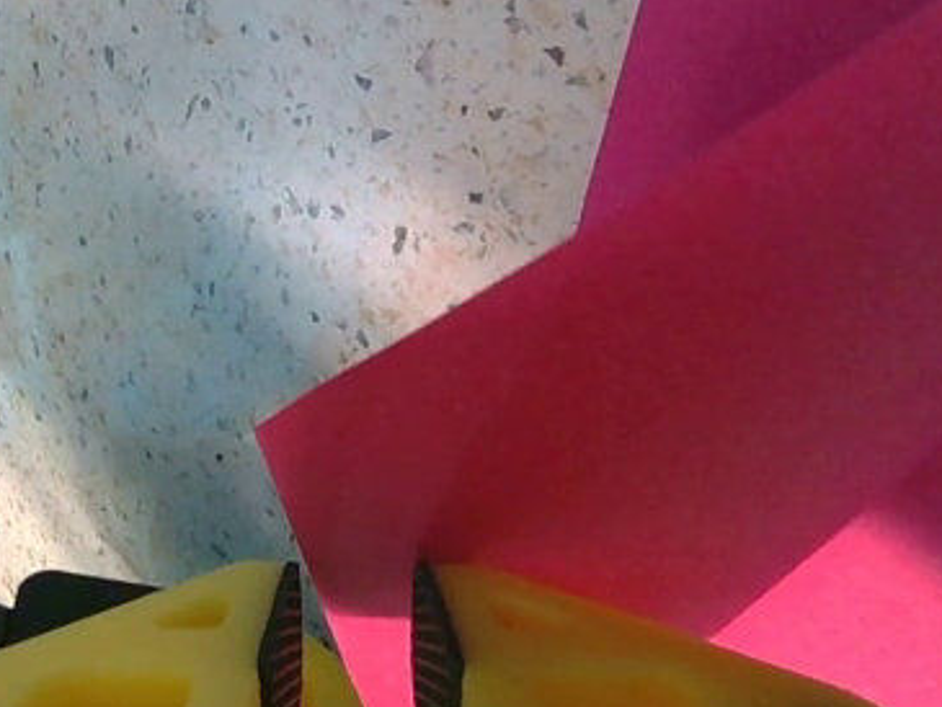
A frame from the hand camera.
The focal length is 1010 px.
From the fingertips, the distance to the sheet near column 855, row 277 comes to 2 in.
